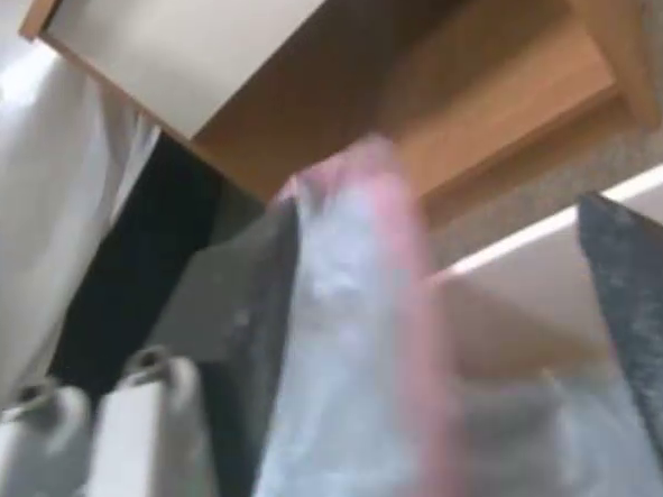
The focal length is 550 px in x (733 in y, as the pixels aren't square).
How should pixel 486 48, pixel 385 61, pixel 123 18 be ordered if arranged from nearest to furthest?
pixel 123 18, pixel 486 48, pixel 385 61

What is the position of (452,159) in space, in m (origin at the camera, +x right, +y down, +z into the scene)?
(0.136, -0.074, 0.593)

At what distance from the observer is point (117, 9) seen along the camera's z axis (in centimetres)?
48.5

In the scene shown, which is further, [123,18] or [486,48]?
[486,48]

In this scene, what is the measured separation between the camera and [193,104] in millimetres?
558

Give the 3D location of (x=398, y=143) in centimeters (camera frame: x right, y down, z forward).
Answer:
(8.5, -9.9, 67.3)

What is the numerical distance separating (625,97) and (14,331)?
0.583 metres

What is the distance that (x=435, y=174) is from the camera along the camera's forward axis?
0.607m

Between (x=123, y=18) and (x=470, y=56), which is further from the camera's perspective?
(x=470, y=56)

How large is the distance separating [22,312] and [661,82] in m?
0.618

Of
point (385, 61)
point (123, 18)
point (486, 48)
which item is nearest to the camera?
point (123, 18)

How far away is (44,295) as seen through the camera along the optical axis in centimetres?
53.5

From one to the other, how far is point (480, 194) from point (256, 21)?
294mm

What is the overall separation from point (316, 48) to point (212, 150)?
237 mm

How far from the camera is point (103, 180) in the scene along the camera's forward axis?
1.955 ft

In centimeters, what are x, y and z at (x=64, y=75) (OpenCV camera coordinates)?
(-27.6, -13.6, 59.4)

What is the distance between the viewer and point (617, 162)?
50.3cm

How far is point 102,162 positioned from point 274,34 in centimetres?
24.0

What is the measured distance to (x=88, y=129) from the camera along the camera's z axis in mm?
602

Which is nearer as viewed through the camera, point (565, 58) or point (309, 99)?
point (565, 58)

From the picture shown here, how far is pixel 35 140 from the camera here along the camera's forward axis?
1.846ft

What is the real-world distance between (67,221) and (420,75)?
41.8 cm

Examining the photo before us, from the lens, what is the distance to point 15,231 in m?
0.528
